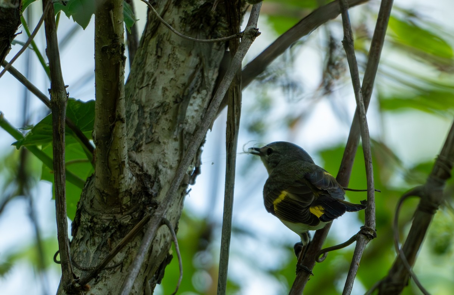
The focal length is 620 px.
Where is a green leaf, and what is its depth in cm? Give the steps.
Position in the image: (73, 114)
Opposite edges: (15, 145), (93, 110)
Size in the image = sqrt((93 - 15)^2 + (145 - 110)^2) = 85 px
Real size ≈ 5.5 cm
Depth = focal length * real size / size in the image = 620 * 5.5 / 85 = 40.1 cm
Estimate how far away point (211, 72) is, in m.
0.419
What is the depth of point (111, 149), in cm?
35.0
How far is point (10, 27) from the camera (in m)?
0.315
